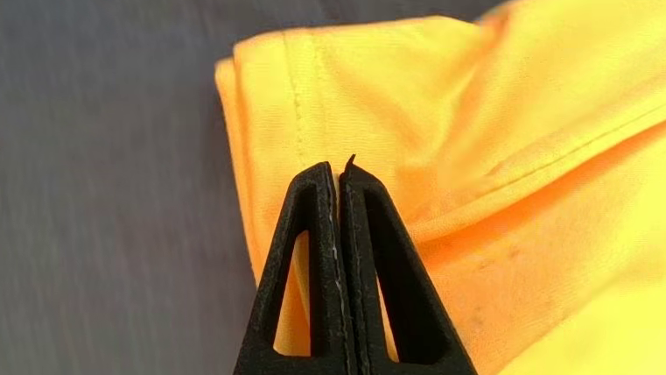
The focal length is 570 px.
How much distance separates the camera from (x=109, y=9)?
0.161 meters

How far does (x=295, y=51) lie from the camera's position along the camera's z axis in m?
0.147

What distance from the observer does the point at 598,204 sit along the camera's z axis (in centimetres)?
16.6

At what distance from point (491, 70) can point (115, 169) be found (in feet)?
0.365

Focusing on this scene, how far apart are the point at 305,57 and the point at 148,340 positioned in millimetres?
102

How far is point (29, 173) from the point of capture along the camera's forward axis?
16.3 centimetres

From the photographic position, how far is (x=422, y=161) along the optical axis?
0.510 feet

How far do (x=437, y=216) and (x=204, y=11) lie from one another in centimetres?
8.8

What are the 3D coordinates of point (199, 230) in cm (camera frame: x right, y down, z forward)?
(-4.1, 1.3, 17.2)

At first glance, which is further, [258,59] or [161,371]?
[161,371]

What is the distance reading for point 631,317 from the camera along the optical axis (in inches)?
7.34

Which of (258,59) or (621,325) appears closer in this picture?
(258,59)

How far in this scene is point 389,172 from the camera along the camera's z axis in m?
0.154

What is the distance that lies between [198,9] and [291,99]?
0.146 ft

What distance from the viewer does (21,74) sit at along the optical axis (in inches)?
6.26

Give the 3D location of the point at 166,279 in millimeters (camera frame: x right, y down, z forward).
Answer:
(-52, 29, 173)

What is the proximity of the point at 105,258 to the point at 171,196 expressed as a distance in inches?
1.12

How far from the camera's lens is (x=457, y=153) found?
0.515ft

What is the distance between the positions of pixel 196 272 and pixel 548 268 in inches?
4.07

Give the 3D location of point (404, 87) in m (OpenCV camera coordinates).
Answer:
(0.019, -0.027, 0.155)
